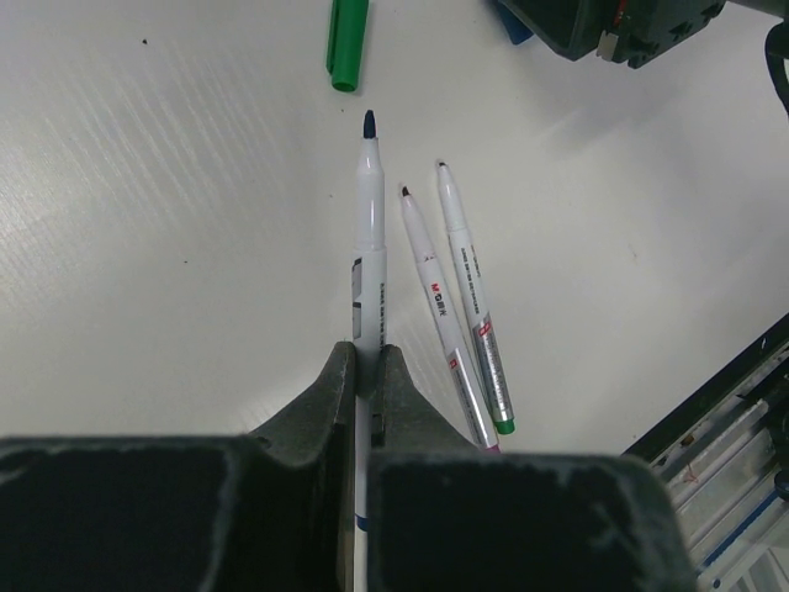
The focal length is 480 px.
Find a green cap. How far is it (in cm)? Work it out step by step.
Position in the image: (348, 43)
Edges: (328, 42), (363, 47)
Span in the image = √((363 - 328)² + (47 - 42)²) = 35 px
True span ≈ 1.5 cm
Depth = focal length × true span / span in the image = 480 × 1.5 / 35 = 20.6 cm
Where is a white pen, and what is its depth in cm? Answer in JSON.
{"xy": [369, 210], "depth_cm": 12.9}
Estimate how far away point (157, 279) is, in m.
0.18
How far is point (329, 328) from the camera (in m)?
0.20
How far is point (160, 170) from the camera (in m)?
0.18
